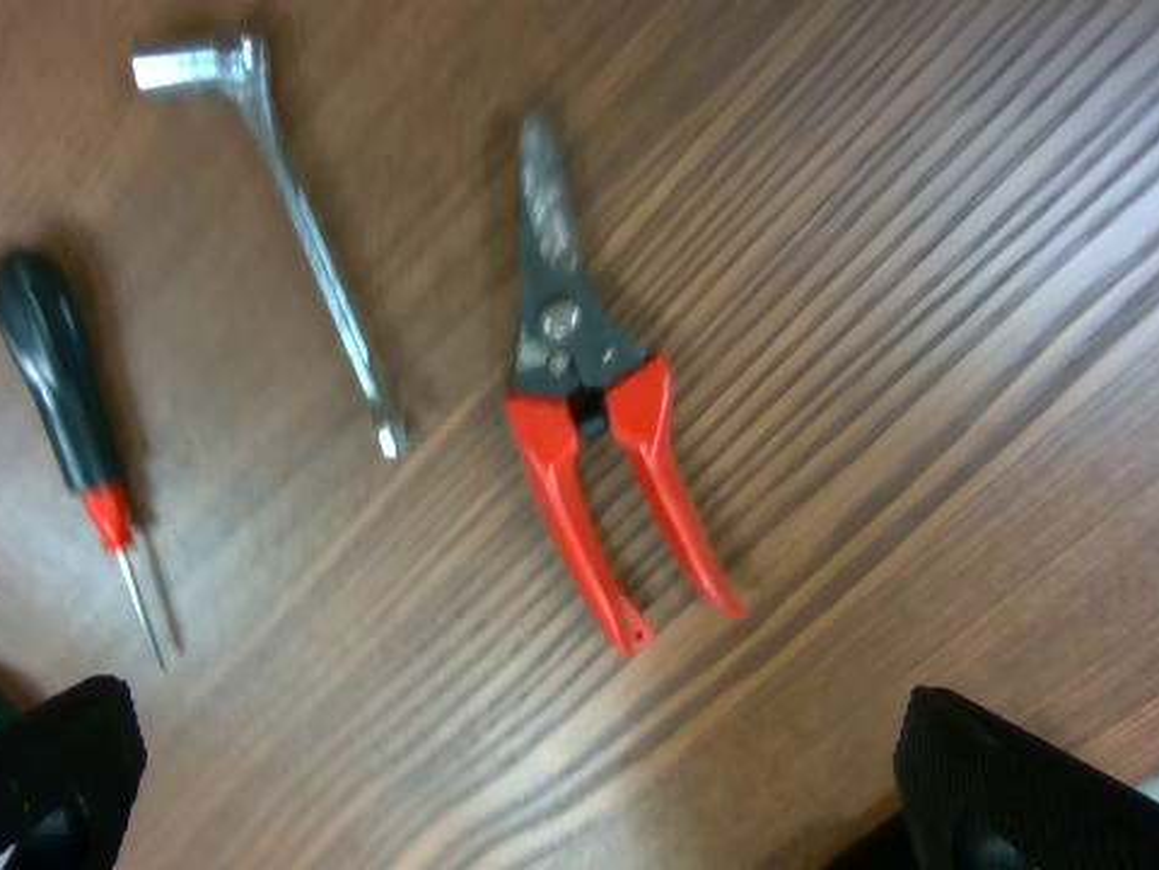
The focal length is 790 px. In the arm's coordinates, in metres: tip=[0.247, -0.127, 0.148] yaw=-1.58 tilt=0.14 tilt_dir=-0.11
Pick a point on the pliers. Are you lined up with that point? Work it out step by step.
Pliers: at (590, 383)
Spot straight below the gripper: (513, 405)
Gap right in the image ≈ 0.024 m
Gap up in the image ≈ 0.007 m
Image right, in the arm's axes = (cos(yaw), sin(yaw)) = (cos(-1.58), sin(-1.58)) = (-0.009, -1.000)
Image up, in the arm's axes = (-sin(yaw), cos(yaw)) = (1.000, -0.009)
Move = gap right · image right + gap up · image up = 0.024 · (-0.009, -1.000) + 0.007 · (1.000, -0.009) = (0.007, -0.024) m
Target = tip + move = (0.247, -0.127) + (0.007, -0.024) = (0.254, -0.151) m
Distance to move = √(0.007² + (-0.024)²) = 0.025 m
Lined up (within 0.02 m)? 0.025 ≥ 0.02, so no
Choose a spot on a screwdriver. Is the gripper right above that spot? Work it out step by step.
Screwdriver: at (37, 322)
Spot straight below the gripper: (513, 405)
Gap right in the image ≈ -0.137 m
Gap up in the image ≈ 0.026 m
Image right, in the arm's axes = (cos(yaw), sin(yaw)) = (cos(-1.58), sin(-1.58)) = (-0.009, -1.000)
Image up, in the arm's axes = (-sin(yaw), cos(yaw)) = (1.000, -0.009)
Move = gap right · image right + gap up · image up = -0.137 · (-0.009, -1.000) + 0.026 · (1.000, -0.009) = (0.027, 0.137) m
Target = tip + move = (0.247, -0.127) + (0.027, 0.137) = (0.274, 0.010) m
Distance to move = √(0.027² + 0.137²) = 0.140 m
Lined up (within 0.02 m)? 0.140 ≥ 0.02, so no
